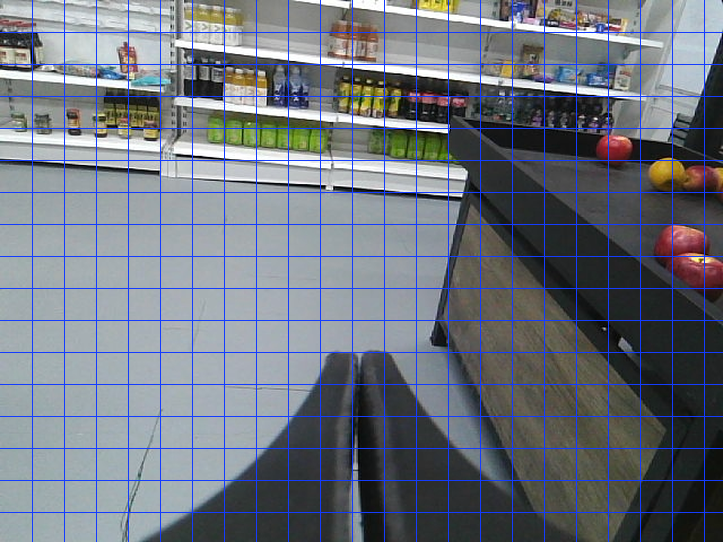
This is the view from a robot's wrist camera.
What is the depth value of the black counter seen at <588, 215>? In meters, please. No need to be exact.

about 0.9 metres

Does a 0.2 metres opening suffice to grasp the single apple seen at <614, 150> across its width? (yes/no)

yes

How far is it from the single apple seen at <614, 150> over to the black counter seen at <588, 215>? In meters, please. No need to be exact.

about 0.8 metres

